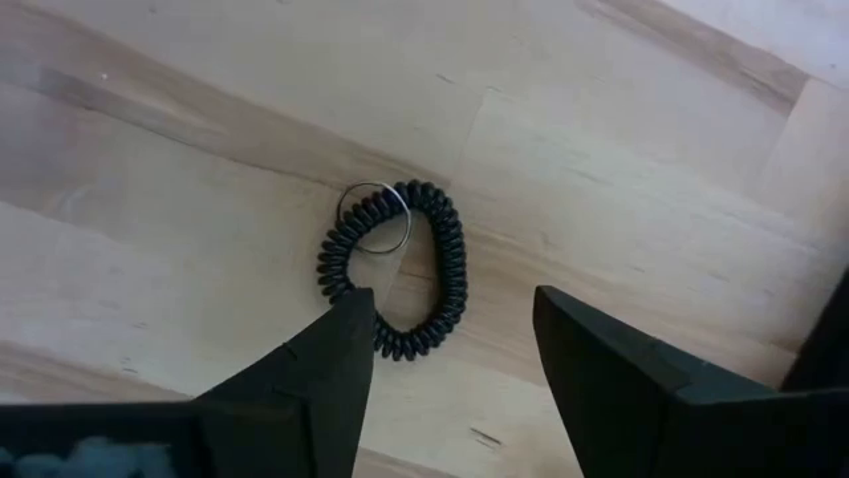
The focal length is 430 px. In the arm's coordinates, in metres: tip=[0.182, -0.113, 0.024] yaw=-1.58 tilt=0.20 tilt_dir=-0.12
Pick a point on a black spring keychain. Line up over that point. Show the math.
Black spring keychain: pixel (395, 270)
Spot straight below the gripper: (452, 276)
Error right in the image ≈ -0.019 m
Error up in the image ≈ 0.002 m
Image right, in the arm's axes = (cos(yaw), sin(yaw)) = (cos(-1.58), sin(-1.58)) = (-0.009, -1.000)
Image up, in the arm's axes = (-sin(yaw), cos(yaw)) = (1.000, -0.009)
Move = error right * image right + error up * image up = -0.019 * (-0.009, -1.000) + 0.002 * (1.000, -0.009) = (0.002, 0.019) m
Target = tip + move = (0.182, -0.113) + (0.002, 0.019) = (0.184, -0.094) m
Distance to move = sqrt(0.002^2 + 0.019^2) = 0.019 m
Lined up before moving (within 0.02 m)? 0.019 < 0.02, so yes
